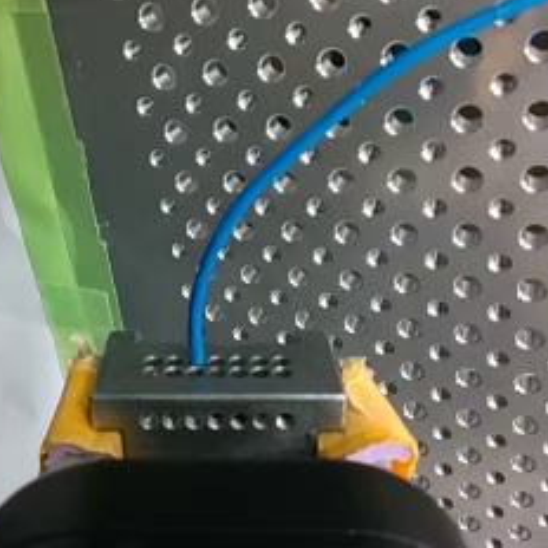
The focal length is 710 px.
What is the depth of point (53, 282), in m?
0.331
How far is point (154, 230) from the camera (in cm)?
28.9
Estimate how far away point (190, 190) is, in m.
0.273
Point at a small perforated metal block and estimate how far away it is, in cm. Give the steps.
Position in the image: (244, 407)
Edges: (93, 395), (343, 395)
Size in pixels = 343 - 93 = 250 px
True size ~ 3.8 cm
Depth = focal length * true size / size in pixels = 710 * 3.8 / 250 = 10.8 cm
